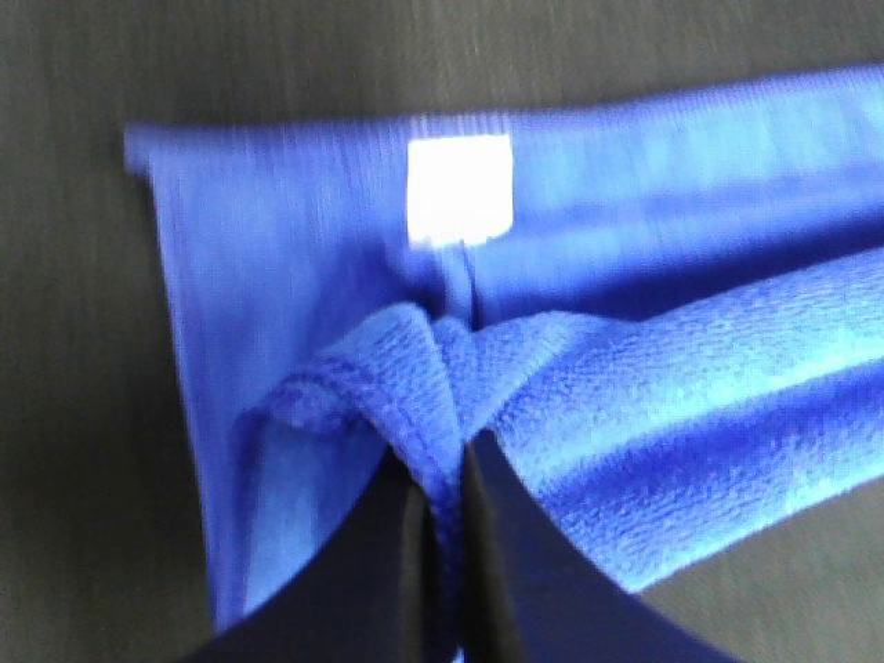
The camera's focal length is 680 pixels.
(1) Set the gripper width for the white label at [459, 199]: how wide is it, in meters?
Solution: Around 0.026 meters, I'd say.
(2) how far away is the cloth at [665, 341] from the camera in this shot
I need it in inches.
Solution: Close to 6.6 inches.
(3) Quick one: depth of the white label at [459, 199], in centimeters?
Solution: About 16.2 centimeters.
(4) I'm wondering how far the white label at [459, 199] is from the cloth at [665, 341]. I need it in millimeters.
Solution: About 61 millimeters.
